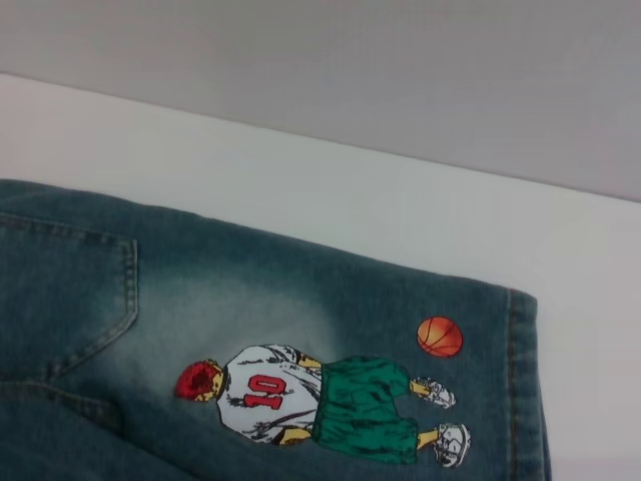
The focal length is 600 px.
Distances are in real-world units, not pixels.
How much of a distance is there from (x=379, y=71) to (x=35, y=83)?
1.034ft

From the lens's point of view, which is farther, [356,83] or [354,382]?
[356,83]

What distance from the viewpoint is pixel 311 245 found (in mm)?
421

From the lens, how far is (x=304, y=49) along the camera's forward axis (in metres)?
0.428

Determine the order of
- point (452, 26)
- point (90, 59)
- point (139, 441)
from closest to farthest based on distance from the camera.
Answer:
point (139, 441), point (452, 26), point (90, 59)

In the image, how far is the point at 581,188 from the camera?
46.0cm

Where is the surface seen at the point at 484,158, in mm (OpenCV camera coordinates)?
(119, -63, 464)

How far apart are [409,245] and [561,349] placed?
4.69 inches

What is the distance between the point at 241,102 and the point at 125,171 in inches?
4.17

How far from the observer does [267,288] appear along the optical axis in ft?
1.308

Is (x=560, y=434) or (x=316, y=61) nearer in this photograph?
(x=560, y=434)

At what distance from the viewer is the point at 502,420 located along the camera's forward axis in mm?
341

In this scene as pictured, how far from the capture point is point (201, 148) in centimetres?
49.0

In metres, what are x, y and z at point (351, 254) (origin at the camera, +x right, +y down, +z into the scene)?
(0.016, 0.008, 0.417)

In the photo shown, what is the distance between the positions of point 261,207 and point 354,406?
0.169 metres

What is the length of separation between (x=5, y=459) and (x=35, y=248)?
160 mm

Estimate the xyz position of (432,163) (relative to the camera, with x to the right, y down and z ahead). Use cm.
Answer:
(8.3, -6.2, 48.1)

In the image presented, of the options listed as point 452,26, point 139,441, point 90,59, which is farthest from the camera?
point 90,59

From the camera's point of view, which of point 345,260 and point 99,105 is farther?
point 99,105

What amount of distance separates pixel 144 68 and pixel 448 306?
0.305 meters

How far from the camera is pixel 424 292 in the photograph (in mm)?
396

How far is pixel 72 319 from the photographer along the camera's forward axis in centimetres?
37.9

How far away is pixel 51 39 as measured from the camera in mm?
495
